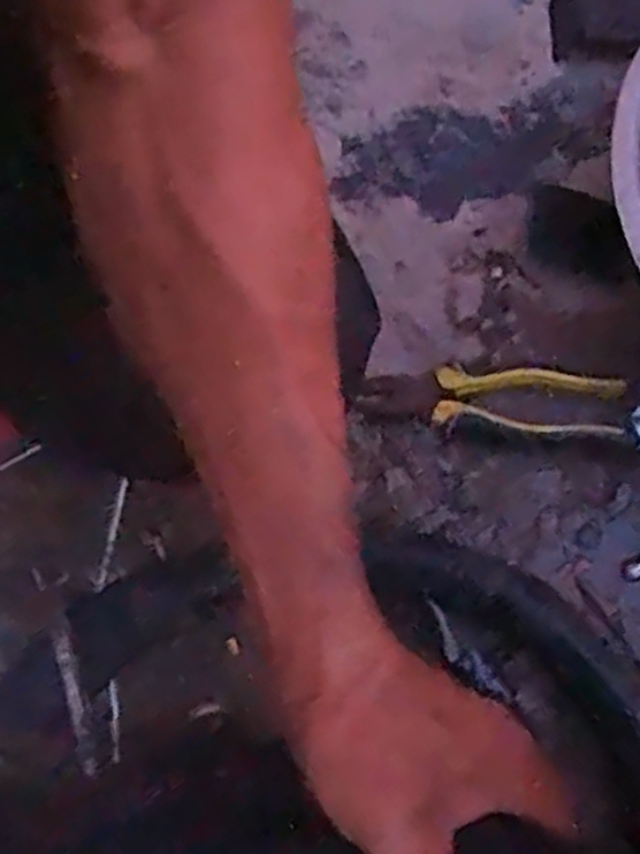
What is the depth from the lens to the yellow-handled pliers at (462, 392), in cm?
56.6
